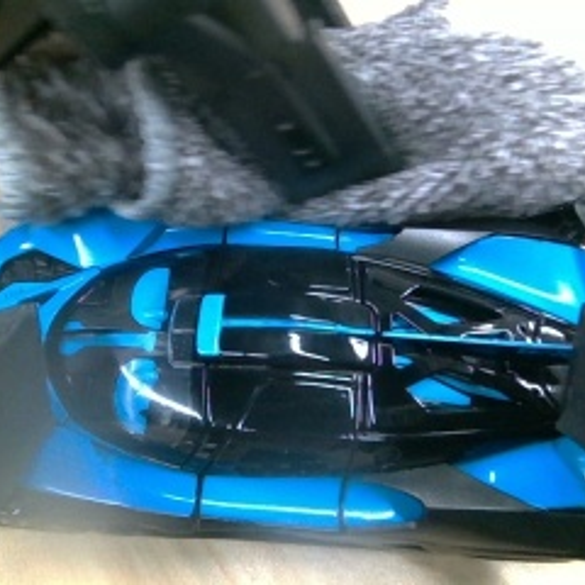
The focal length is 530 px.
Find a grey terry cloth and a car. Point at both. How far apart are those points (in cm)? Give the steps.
Grey terry cloth: at (527, 135), depth ~ 10.4 cm
Car: at (308, 371), depth ~ 9.0 cm
Difference across the image ~ 6.3 cm
Depth difference = 10.4 - 9.0 = 1.4 cm
Total distance = sqrt(difference across the image**2 + depth difference**2) = sqrt(6.3**2 + 1.4**2) = 6.5 cm
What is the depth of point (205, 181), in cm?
10.2
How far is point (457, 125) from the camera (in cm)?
10.7
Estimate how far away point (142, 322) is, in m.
0.10
